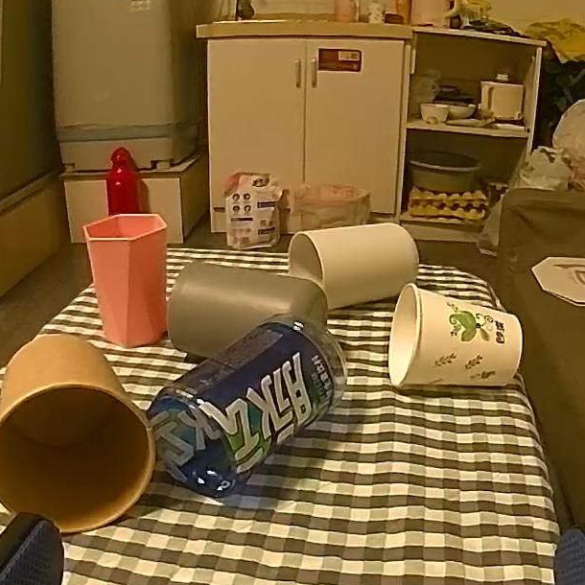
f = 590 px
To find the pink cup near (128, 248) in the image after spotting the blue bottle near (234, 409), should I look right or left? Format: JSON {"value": "left"}
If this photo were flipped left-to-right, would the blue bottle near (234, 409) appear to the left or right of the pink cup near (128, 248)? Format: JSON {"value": "left"}
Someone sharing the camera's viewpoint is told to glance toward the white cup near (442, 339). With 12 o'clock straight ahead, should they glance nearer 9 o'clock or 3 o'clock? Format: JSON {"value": "3 o'clock"}
